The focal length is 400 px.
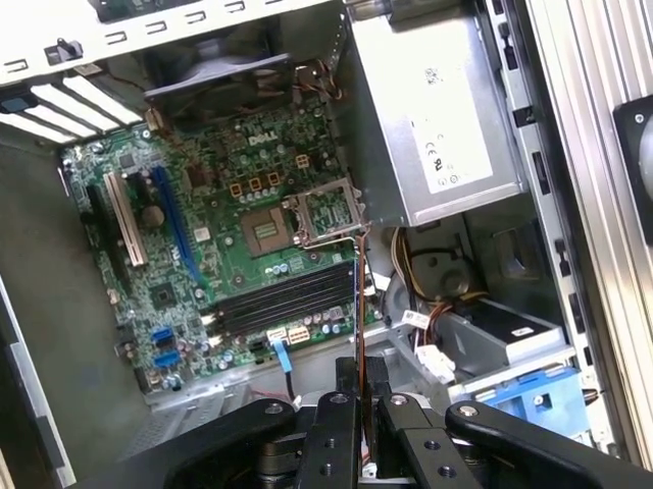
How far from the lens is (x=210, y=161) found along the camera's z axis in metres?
0.377

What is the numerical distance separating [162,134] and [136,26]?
0.523 ft

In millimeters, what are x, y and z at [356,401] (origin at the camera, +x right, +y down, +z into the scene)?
(9, 45, 119)

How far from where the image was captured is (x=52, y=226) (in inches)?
12.92

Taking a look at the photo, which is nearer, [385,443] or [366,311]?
[385,443]

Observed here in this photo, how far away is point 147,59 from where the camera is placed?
232mm

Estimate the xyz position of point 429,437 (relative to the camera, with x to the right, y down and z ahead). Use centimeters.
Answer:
(2.4, 4.5, 9.5)

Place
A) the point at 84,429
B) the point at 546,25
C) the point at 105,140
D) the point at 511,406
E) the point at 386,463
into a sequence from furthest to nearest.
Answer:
the point at 105,140, the point at 84,429, the point at 511,406, the point at 546,25, the point at 386,463

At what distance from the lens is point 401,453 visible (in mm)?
96

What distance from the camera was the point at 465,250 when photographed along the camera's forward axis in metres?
0.412

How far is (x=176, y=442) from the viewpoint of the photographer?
0.300 feet

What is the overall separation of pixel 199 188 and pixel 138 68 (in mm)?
144

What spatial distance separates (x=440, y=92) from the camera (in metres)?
0.248

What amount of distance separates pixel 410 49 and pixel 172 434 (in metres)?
0.337

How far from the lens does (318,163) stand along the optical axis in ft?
1.263

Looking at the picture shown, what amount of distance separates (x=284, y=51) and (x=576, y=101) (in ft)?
0.593

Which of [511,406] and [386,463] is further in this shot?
[511,406]

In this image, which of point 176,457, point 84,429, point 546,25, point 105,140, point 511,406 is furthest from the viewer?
point 105,140

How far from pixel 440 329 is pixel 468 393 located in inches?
5.37

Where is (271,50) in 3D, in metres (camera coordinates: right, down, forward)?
(-0.034, -0.122, 0.245)

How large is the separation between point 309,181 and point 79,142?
21.4 centimetres

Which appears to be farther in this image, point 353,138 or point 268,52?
point 353,138

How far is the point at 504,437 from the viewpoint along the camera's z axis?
0.314 feet
